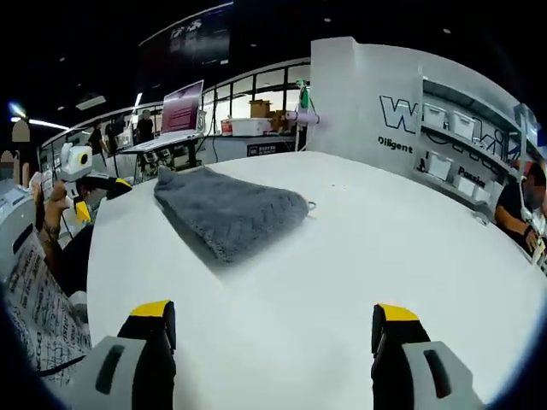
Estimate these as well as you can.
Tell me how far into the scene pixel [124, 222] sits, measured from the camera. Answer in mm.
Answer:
Around 286 millimetres.
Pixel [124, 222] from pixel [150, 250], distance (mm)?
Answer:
Around 150 millimetres.
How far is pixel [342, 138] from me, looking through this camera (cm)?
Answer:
Around 227 centimetres.
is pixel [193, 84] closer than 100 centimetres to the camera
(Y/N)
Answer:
Y.
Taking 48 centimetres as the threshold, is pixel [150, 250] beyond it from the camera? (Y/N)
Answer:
N.
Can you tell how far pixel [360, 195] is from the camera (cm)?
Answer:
Around 46 centimetres.
